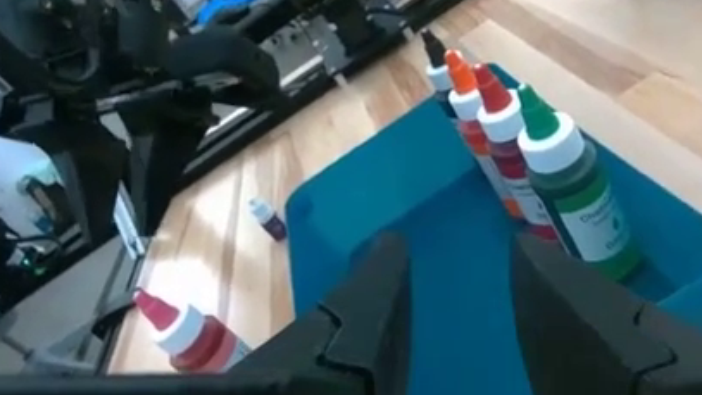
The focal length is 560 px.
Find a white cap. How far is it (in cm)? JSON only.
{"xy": [552, 152], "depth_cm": 25.1}
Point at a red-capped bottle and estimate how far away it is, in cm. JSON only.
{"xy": [499, 112], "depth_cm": 28.9}
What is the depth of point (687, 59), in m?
0.404
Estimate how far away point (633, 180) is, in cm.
25.9
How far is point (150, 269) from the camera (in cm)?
63.2
